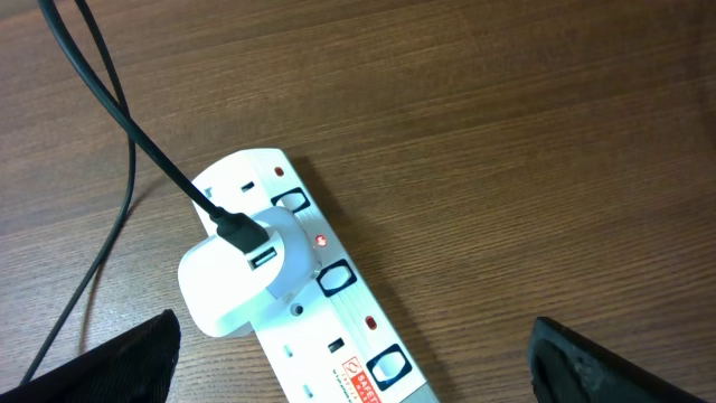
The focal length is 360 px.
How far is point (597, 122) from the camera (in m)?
0.240
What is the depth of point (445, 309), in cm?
21.2
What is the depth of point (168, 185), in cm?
26.3
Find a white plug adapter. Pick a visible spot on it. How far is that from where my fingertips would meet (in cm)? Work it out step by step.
Where the fingertips would meet: pixel (353, 334), depth ≈ 9.5 cm
White plug adapter: pixel (237, 286), depth ≈ 17.4 cm
Ahead = object depth - fingertip depth = 17.4 - 9.5 = 7.9 cm
Right of the fingertips ≈ -5.6 cm
Down from the fingertips ≈ 0.6 cm
Straight-line distance = sqrt(ahead^2 + right^2 + down^2) = sqrt(7.9^2 + (-5.6)^2 + 0.6^2) = 9.7 cm
